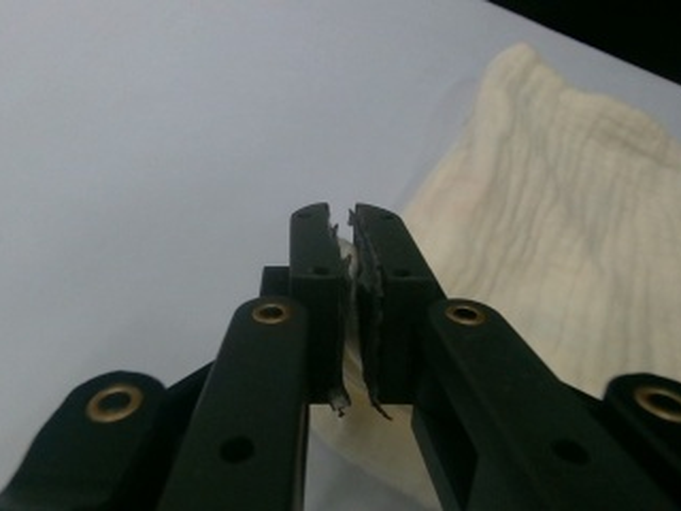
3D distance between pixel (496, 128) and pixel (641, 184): 7.4 cm
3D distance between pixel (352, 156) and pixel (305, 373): 16.7 cm
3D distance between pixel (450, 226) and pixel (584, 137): 10.7 cm
